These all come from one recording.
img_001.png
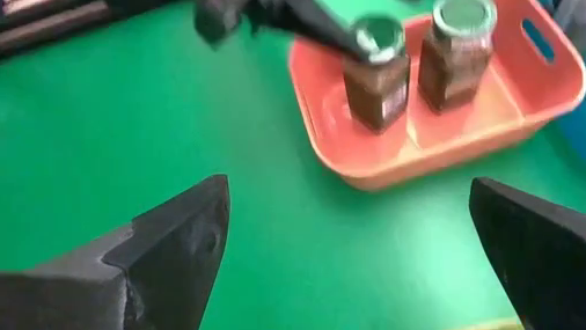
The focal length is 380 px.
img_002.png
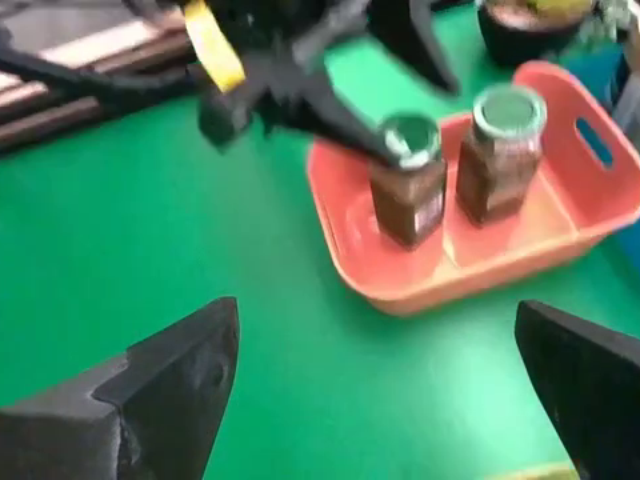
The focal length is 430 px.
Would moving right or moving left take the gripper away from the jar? left
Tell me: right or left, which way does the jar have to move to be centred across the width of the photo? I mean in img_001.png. left
